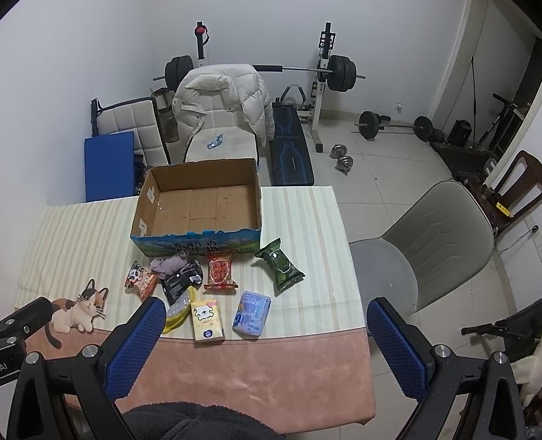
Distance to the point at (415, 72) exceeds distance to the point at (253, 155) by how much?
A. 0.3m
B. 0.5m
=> B. 0.5m
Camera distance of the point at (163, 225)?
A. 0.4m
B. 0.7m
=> B. 0.7m
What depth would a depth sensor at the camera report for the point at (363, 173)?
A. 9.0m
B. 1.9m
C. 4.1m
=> B. 1.9m
